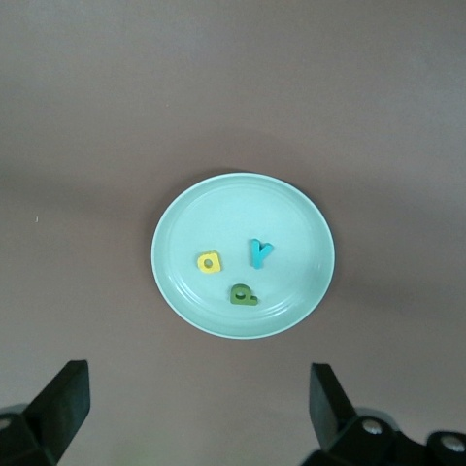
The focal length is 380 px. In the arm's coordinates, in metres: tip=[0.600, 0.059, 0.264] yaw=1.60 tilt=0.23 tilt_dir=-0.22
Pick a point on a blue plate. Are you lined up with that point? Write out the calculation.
Blue plate: pixel (228, 211)
Where the gripper would land: (228, 209)
Gap right in the picture ≈ 0.000 m
Gap up in the picture ≈ -0.002 m
Picture right, in the arm's axes = (cos(yaw), sin(yaw)) = (cos(1.60), sin(1.60)) = (-0.029, 1.000)
Picture up, in the arm's axes = (-sin(yaw), cos(yaw)) = (-1.000, -0.029)
Move = gap right × picture right + gap up × picture up = 0.000 × (-0.029, 1.000) + (-0.002) × (-1.000, -0.029) = (0.002, 0.000) m
New position = tip + move = (0.600, 0.059) + (0.002, 0.000) = (0.602, 0.059) m
Distance to move = √(0.002² + 0.000²) = 0.002 m
Lined up (within 0.02 m)? 0.002 < 0.02, so yes
